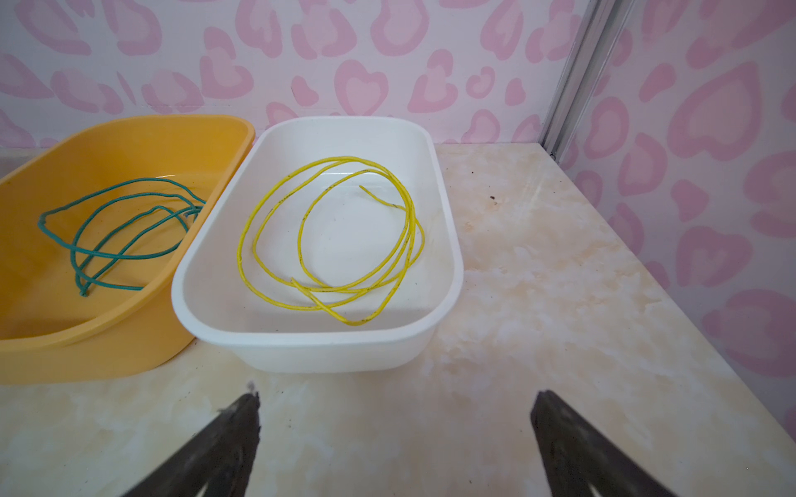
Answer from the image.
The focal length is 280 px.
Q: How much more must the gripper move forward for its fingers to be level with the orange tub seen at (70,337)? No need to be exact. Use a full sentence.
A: The remaining forward travel before the fingers are even with the orange tub seen at (70,337) is 4 centimetres.
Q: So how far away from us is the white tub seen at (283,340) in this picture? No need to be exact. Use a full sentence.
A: Relative to the camera, the white tub seen at (283,340) sits at a depth of 13 centimetres.
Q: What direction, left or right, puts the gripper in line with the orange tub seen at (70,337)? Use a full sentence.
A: The orange tub seen at (70,337) lies to the gripper's left.
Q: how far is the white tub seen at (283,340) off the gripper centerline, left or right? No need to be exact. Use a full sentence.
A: The off-center distance of the white tub seen at (283,340) from the gripper centerline is 5 centimetres to the left.
